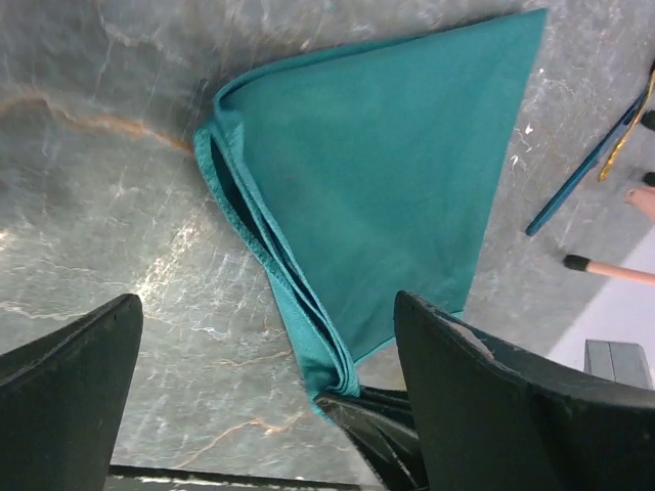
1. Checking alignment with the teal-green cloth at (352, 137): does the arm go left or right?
right
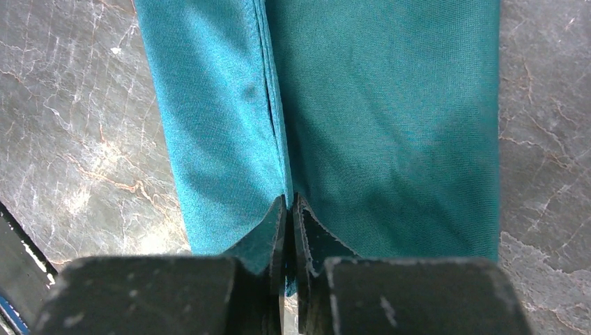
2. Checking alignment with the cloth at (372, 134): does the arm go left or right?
right
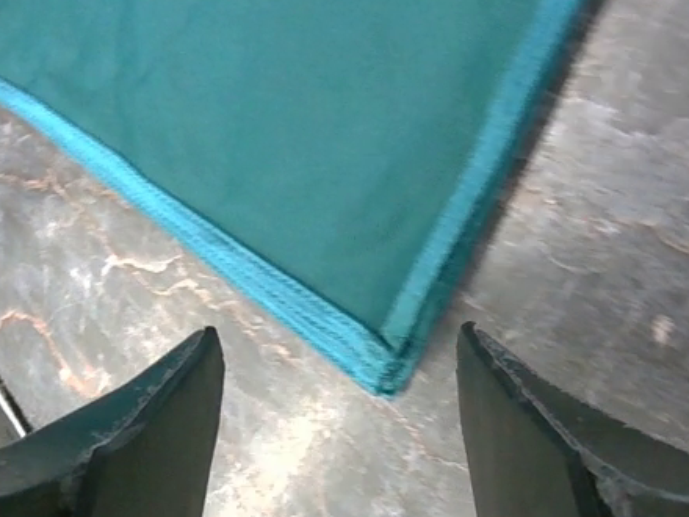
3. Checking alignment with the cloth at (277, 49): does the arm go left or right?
left
